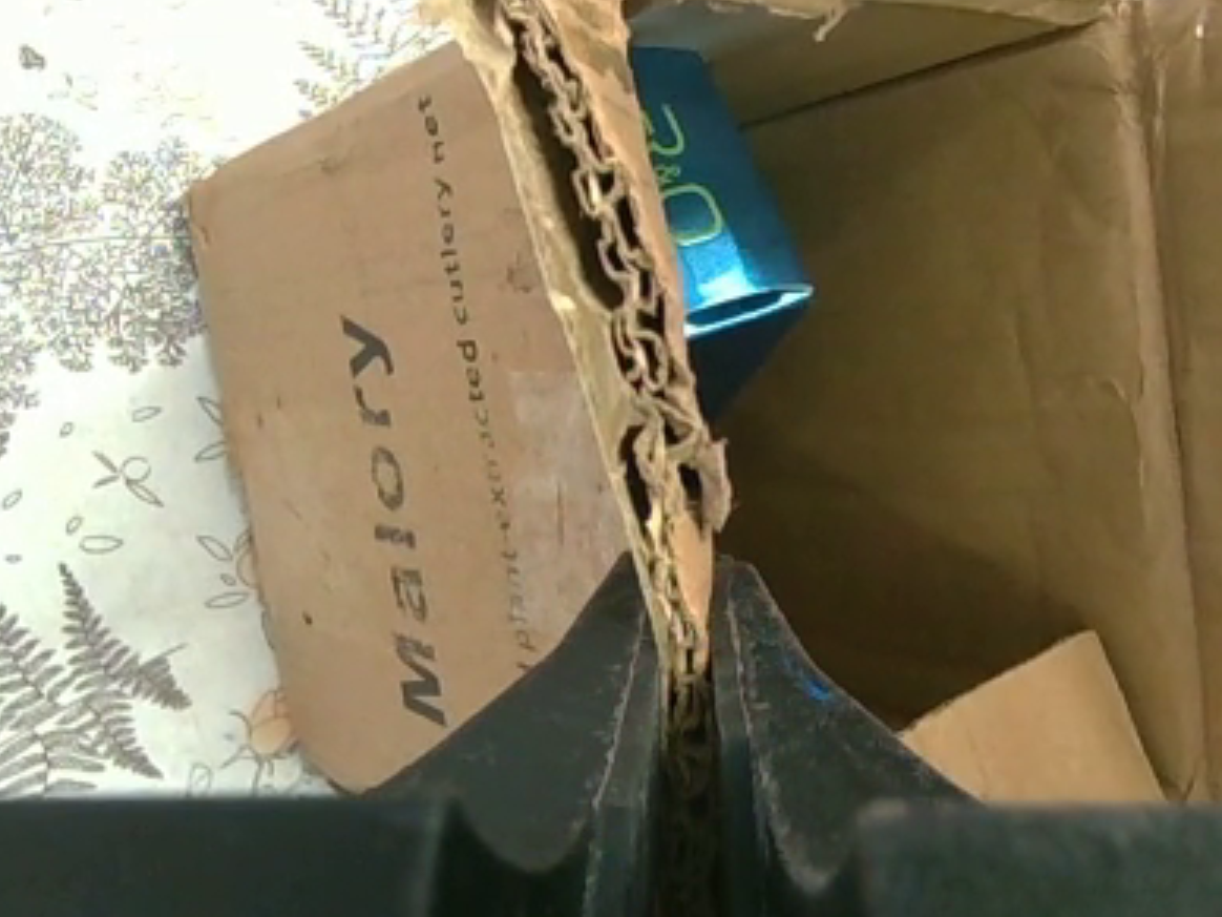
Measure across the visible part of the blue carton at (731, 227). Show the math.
Actual size ≈ 5.2 cm
Opposite edges: (696, 56), (760, 364)
Size in the image = sqrt((760 - 696)^2 + (364 - 56)^2) = 315 px
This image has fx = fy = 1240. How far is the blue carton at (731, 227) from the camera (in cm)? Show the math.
Distance = focal length * actual size / size in the image = 1240 * 5.2 / 315 = 20.5 cm
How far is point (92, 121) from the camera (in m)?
0.318
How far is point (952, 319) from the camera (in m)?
0.249
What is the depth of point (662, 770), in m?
0.103
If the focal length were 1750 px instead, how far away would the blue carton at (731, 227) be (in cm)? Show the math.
Distance = focal length * actual size / size in the image = 1750 * 5.2 / 315 = 28.9 cm
